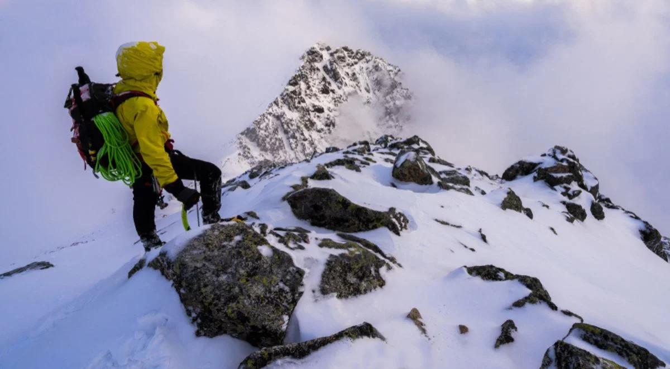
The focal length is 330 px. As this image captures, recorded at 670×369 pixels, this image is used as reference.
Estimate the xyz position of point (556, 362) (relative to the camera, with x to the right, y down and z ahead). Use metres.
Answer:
(2.35, 1.88, 3.52)

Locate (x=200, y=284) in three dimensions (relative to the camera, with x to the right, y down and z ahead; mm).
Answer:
(-1522, 1136, 3764)

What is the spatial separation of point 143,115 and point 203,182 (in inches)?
54.7

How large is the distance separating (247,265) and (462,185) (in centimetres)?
1651

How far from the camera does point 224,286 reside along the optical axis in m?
3.81

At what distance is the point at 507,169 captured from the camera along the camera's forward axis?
2922 cm

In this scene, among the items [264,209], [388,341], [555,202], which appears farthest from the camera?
[555,202]

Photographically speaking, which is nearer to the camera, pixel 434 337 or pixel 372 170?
pixel 434 337

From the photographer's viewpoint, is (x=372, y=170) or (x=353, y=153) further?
(x=353, y=153)

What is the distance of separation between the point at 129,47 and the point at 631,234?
31835mm

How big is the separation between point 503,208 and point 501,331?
12926 mm

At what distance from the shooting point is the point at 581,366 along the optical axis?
319 centimetres

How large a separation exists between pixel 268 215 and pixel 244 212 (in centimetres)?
72

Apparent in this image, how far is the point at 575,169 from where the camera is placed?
2658 centimetres

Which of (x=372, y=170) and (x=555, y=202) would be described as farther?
(x=555, y=202)

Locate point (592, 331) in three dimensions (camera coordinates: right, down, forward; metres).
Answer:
(3.15, 1.79, 4.06)

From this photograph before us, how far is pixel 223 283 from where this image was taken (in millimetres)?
3822

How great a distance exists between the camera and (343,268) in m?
4.77

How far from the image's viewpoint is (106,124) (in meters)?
4.37

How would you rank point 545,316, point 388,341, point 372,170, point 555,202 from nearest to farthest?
1. point 388,341
2. point 545,316
3. point 372,170
4. point 555,202

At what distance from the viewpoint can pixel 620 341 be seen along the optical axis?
3.99m

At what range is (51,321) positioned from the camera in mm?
4484

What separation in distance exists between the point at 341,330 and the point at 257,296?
1.06 meters
